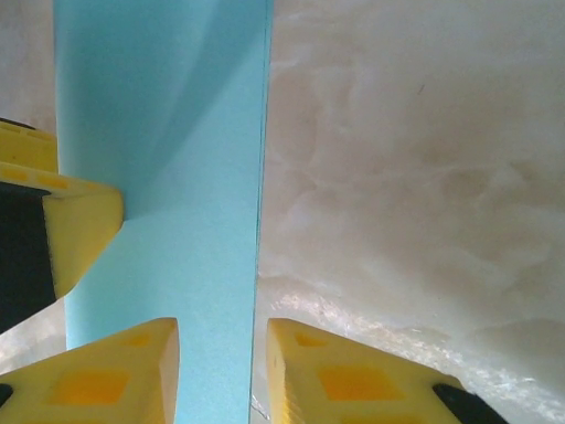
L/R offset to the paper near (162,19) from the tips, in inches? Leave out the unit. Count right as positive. -0.8
